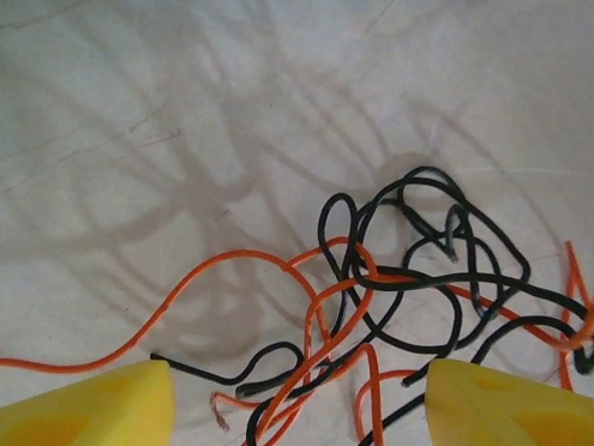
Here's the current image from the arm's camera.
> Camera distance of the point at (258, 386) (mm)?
Close to 131 millimeters.
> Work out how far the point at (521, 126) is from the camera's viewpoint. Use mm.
The depth is 139 millimeters.
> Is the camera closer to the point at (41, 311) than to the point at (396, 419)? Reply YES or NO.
YES
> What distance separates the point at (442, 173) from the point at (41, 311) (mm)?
Around 113 millimeters.
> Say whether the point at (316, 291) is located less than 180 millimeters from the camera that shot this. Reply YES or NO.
YES
